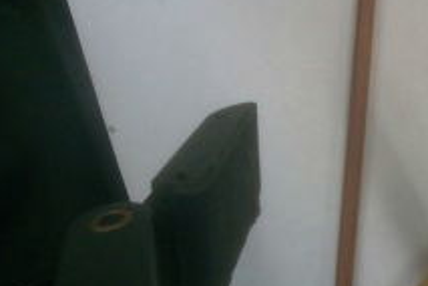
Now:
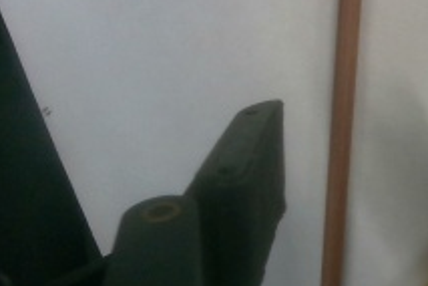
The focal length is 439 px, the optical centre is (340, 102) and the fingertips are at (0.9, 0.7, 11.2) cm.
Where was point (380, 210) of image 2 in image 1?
[388, 215]
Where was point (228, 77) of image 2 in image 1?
[263, 104]
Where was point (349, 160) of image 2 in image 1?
[361, 172]
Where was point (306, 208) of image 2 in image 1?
[323, 212]
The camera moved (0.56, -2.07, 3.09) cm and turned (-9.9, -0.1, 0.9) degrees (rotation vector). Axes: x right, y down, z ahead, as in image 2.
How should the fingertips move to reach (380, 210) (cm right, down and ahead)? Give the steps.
Same point in image 1: (388, 215)
Lens distortion: small
Corrected for the turn = (388, 215) rotated by (9.9, 0.1, -0.9) degrees = (389, 136)
Disparity in y = 136 - 210 = -74 px
Pixels from centre = 136 - 102 = 34 px
Depth = (focal length · move down - pixels from centre · move ahead) / disparity = (439 · (-2.07) - 34 · 3.09) / (-74) = (-908.73 - 105.06) / (-74) = -1013.79 / (-74) = 13.7 cm
Right of the camera = (x - centre x) · depth / focal length = (380 - 340) · 13.7 / 439 = 1.2 cm
Down from the camera = (y - centre y) · depth / focal length = (210 - 102) · 13.7 / 439 = 3.4 cm
From the fingertips = (right, down, depth) - fingertips = (1.2, 3.4, 13.7) - (0.9, 0.7, 11.2) = (0.3, 2.7, 2.5) cm
Would closing now pinch that exact spot? no
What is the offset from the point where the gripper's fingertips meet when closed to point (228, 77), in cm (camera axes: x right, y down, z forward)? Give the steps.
Same point in image 1: (263, 104)
Lens distortion: small
Corrected for the turn = (263, 104) rotated by (9.9, 0.1, -0.9) degrees = (262, 29)
Disparity in y = 29 - 77 = -48 px
Pixels from centre = 29 - 102 = -73 px
Depth = (focal length · move down - pixels from centre · move ahead) / disparity = (439 · (-2.07) - (-73) · 3.09) / (-48) = (-908.73 - (-225.57)) / (-48) = -683.16 / (-48) = 14.2 cm
Right of the camera = (x - centre x) · depth / focal length = (228 - 340) · 14.2 / 439 = -3.6 cm
Down from the camera = (y - centre y) · depth / focal length = (77 - 102) · 14.2 / 439 = -0.8 cm
From the fingertips = (right, down, depth) - fingertips = (-3.6, -0.8, 14.2) - (0.9, 0.7, 11.2) = (-4.5, -1.5, 3.0) cm
Would closing now pinch that exact spot? no
